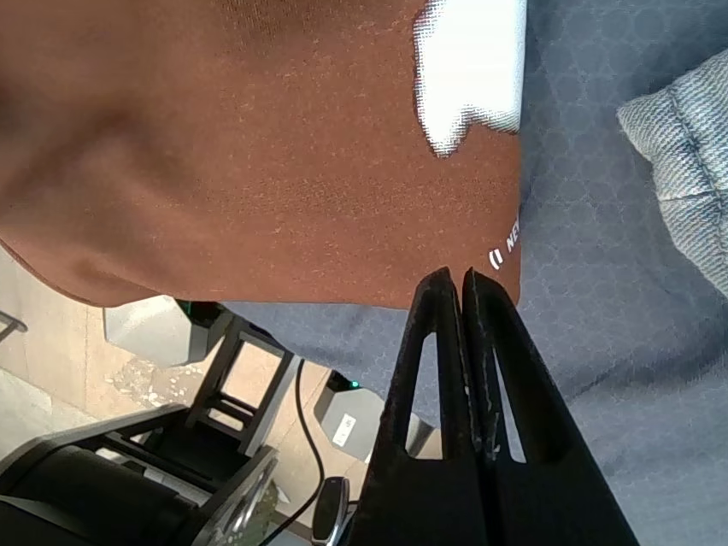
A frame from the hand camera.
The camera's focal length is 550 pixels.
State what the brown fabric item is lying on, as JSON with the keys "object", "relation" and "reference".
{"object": "brown fabric item", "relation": "on", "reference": "blue-grey cloth surface"}

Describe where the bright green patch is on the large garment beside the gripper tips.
The patch on that garment is white, not green, and it is near the garment's right edge.

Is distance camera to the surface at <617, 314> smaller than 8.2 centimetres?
no

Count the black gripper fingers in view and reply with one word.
Two

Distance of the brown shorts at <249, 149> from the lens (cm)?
17.1 centimetres

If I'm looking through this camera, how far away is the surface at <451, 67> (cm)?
13.9 centimetres

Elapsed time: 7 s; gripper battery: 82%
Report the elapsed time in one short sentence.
The elapsed time is 7 s.

